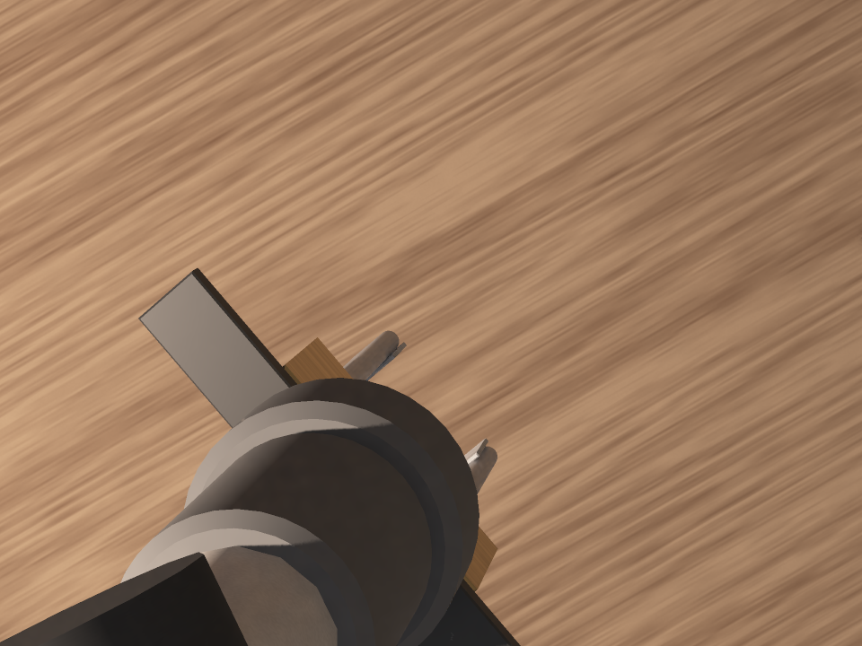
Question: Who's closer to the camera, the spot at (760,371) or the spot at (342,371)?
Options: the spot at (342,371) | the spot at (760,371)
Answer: the spot at (342,371)

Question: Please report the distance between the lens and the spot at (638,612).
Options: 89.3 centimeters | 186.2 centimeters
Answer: 89.3 centimeters

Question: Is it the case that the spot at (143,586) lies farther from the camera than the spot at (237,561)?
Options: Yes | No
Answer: No

